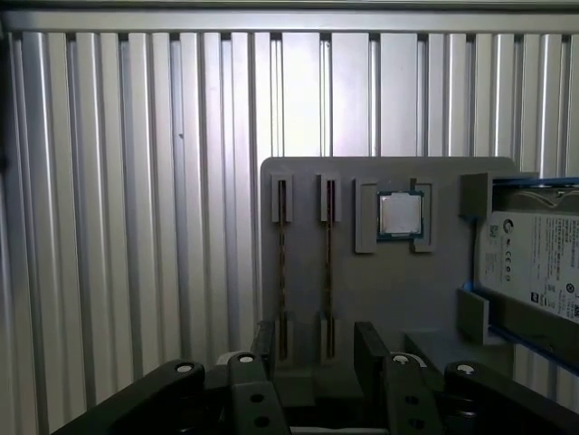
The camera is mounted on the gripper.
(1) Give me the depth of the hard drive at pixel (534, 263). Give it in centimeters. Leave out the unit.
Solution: 22.2
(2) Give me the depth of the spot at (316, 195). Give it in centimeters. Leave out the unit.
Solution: 28.1
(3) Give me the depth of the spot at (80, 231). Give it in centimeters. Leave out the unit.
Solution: 28.5
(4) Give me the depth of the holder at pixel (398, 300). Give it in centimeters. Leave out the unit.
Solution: 29.1
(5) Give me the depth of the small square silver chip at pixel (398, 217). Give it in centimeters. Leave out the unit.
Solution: 27.5
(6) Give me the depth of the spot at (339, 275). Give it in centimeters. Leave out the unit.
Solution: 28.7
